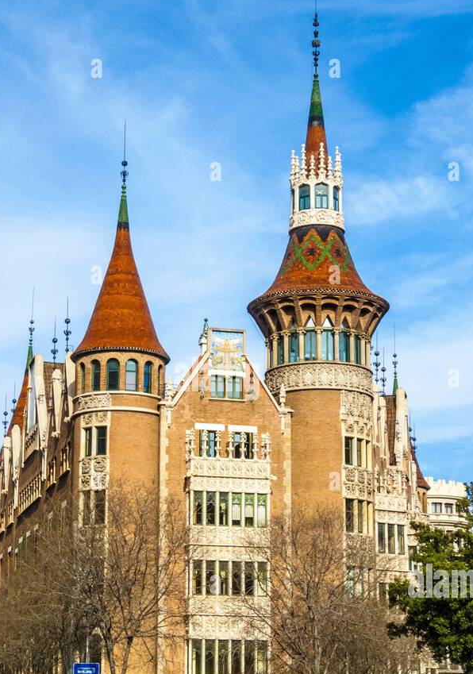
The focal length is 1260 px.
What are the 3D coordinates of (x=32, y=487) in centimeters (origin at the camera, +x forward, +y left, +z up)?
(7602, 1237, -915)

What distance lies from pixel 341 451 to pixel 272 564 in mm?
13283

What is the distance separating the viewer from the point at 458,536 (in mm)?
34977

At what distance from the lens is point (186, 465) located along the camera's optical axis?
2438 inches

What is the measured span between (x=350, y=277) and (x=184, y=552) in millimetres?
21007

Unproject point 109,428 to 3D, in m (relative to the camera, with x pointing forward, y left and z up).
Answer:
(61.10, 6.16, -4.44)

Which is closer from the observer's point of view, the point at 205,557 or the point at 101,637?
the point at 101,637

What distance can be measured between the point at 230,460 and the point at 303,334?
317 inches

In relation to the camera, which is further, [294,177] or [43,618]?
[294,177]

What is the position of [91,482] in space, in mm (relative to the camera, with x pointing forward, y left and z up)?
(60330, 6977, -6989)

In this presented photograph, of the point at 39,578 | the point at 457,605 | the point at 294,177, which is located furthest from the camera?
the point at 294,177

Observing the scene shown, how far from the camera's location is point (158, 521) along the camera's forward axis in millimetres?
51211

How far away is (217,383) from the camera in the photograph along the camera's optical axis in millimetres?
64469

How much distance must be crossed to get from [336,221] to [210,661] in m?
24.9

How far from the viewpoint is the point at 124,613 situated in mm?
40189

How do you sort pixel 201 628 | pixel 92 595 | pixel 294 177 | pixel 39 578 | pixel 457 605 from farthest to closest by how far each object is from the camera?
pixel 294 177 > pixel 201 628 > pixel 39 578 > pixel 92 595 > pixel 457 605

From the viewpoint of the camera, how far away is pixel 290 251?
68.4 m

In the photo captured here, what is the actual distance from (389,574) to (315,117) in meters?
26.3

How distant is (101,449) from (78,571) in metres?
20.7

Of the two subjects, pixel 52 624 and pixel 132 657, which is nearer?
pixel 52 624

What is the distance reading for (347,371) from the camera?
214 ft

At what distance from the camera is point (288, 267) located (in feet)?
222

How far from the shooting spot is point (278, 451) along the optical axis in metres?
63.8
